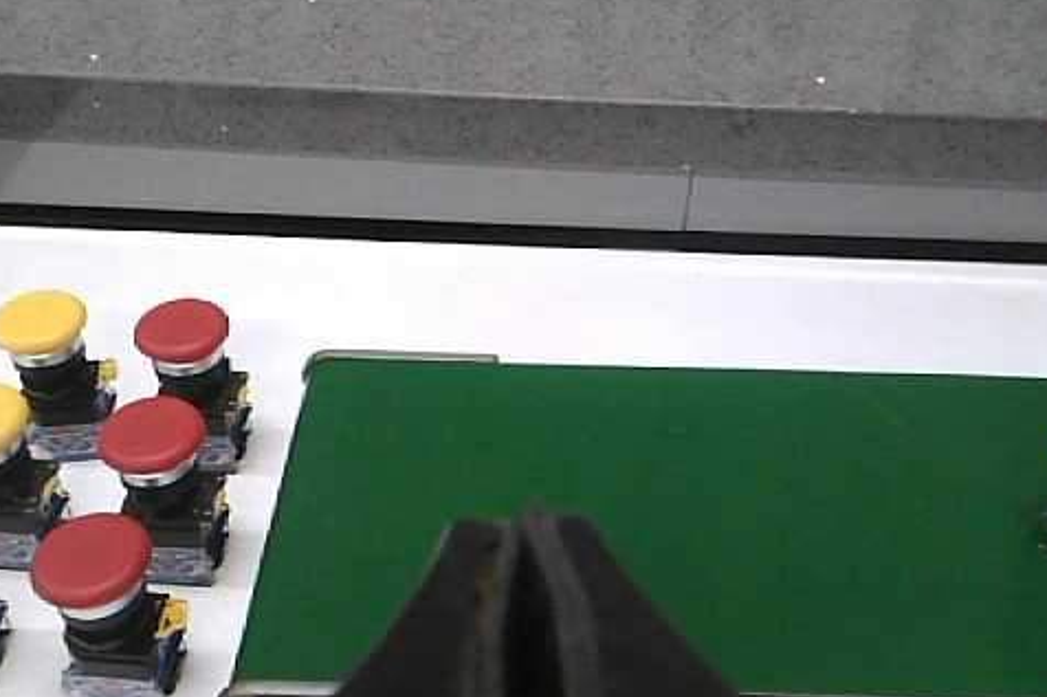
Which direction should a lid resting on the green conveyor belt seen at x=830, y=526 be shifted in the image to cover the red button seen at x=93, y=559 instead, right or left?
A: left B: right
A
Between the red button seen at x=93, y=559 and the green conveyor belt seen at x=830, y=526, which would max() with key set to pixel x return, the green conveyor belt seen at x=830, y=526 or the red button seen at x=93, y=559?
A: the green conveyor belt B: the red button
A
